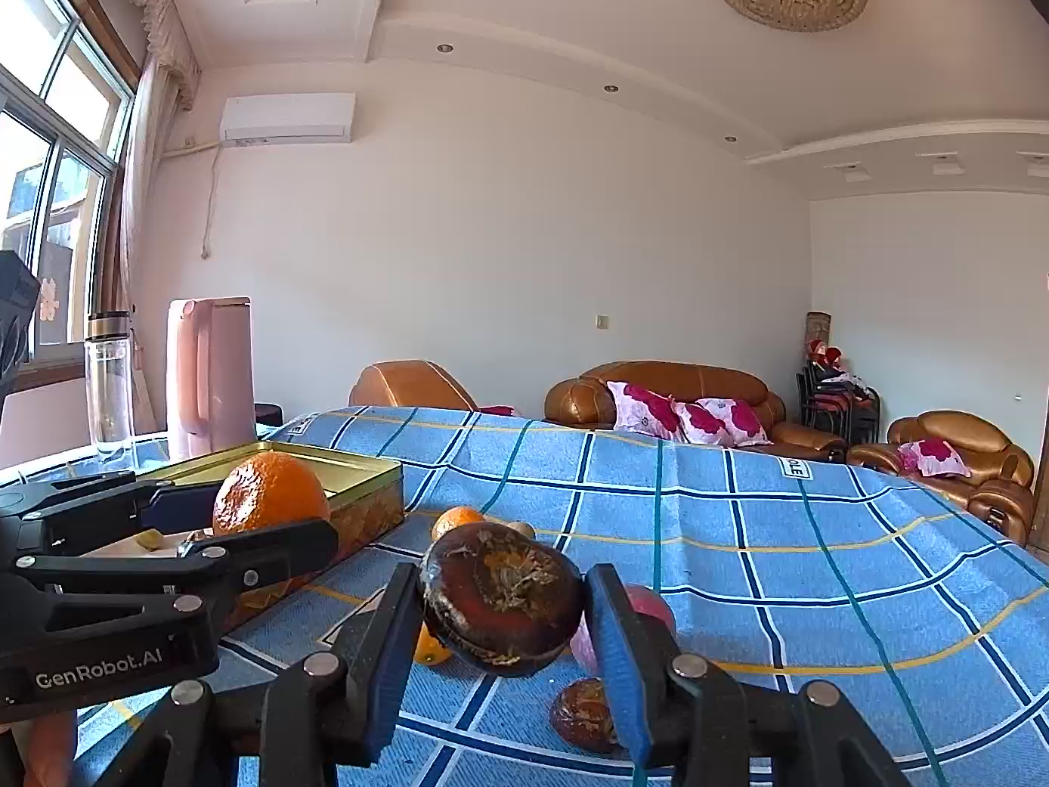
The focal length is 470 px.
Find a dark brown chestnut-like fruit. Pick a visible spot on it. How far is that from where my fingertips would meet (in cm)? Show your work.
Where the fingertips would meet: pixel (505, 583), depth ≈ 12.9 cm
Dark brown chestnut-like fruit: pixel (502, 595), depth ≈ 10.2 cm
Forward = object depth − fingertip depth = 10.2 − 12.9 = -2.7 cm
Right of the fingertips ≈ -0.1 cm
Down from the fingertips ≈ -0.5 cm
Distance = √(forward² + right² + down²) = √((-2.7)² + (-0.1)² + (-0.5)²) = 2.7 cm
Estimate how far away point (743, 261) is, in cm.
326.8
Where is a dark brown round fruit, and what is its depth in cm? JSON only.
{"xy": [581, 717], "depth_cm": 16.1}
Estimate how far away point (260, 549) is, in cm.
12.5
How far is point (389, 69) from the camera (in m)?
2.08
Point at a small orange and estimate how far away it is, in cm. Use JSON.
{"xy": [270, 489], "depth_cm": 14.6}
